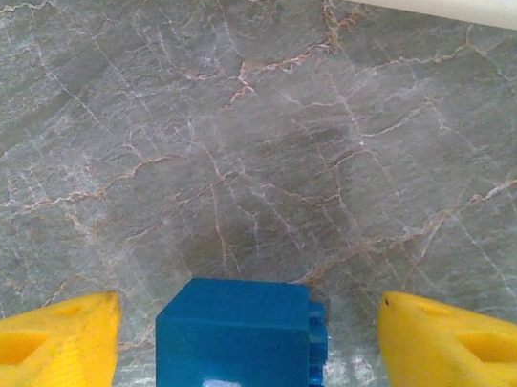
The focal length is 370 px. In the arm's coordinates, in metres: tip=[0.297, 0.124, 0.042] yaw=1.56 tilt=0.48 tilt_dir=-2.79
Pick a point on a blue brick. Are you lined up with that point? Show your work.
Blue brick: at (235, 340)
Where the gripper would land: (251, 307)
Error right in the image ≈ -0.003 m
Error up in the image ≈ -0.006 m
Image right, in the arm's axes = (cos(yaw), sin(yaw)) = (cos(1.56), sin(1.56)) = (0.011, 1.000)
Image up, in the arm's axes = (-sin(yaw), cos(yaw)) = (-1.000, 0.011)
Move = error right * image right + error up * image up = -0.003 * (0.011, 1.000) + (-0.006) * (-1.000, 0.011) = (0.006, -0.003) m
Target = tip + move = (0.297, 0.124) + (0.006, -0.003) = (0.303, 0.121) m
Distance to move = sqrt(0.006^2 + (-0.003)^2) = 0.007 m
Lined up (within 0.02 m)? 0.007 < 0.02, so yes
